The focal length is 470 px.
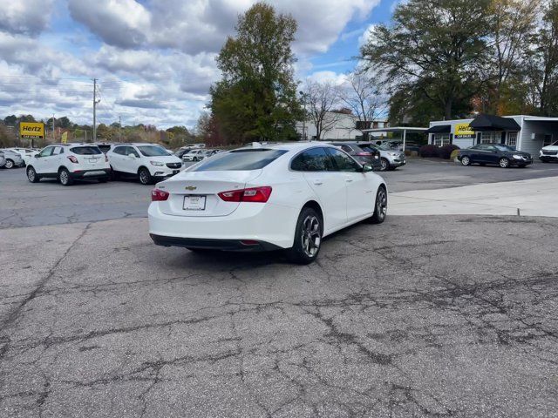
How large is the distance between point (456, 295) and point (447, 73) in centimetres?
4972

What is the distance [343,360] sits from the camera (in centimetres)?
344

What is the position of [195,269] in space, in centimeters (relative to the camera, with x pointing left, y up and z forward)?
(105, -77, 591)

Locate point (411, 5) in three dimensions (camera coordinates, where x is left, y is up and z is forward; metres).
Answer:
(-14.35, 21.97, 50.34)

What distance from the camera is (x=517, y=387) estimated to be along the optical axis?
3057 millimetres

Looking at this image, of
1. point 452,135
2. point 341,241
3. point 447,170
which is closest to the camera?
point 341,241

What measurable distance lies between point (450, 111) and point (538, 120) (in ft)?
50.7

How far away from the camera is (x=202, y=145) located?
223 ft

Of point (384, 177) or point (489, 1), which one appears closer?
point (384, 177)

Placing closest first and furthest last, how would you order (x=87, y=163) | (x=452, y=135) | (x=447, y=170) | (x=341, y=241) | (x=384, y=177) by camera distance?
1. (x=341, y=241)
2. (x=87, y=163)
3. (x=384, y=177)
4. (x=447, y=170)
5. (x=452, y=135)

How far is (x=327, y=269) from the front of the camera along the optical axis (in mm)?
5762

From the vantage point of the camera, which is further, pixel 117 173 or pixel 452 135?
pixel 452 135

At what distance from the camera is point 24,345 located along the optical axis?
379 cm

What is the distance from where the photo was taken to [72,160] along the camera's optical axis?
58.2 feet

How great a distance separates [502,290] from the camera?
16.0ft

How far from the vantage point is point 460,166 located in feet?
99.6

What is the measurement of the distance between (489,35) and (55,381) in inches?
2223

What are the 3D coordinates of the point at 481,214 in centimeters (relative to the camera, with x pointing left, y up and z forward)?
(-424, -12, 976)

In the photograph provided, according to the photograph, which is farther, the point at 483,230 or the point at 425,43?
the point at 425,43

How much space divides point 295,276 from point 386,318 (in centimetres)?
149

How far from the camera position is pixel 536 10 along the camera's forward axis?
1922 inches

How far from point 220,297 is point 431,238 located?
13.0 ft

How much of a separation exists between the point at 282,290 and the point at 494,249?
3417 mm
